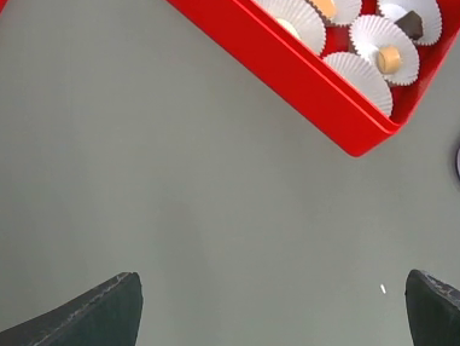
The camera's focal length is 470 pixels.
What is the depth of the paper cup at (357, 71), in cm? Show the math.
Physical size ≈ 6.6 cm
Edges: (336, 53), (391, 101)
Size in pixels = √((391 − 336)² + (101 − 53)²) = 73 px
Distance = focal length × physical size / size in pixels = 470 × 6.6 / 73 = 42.5 cm
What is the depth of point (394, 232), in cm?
43.2
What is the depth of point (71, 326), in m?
0.099
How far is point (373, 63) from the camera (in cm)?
46.2
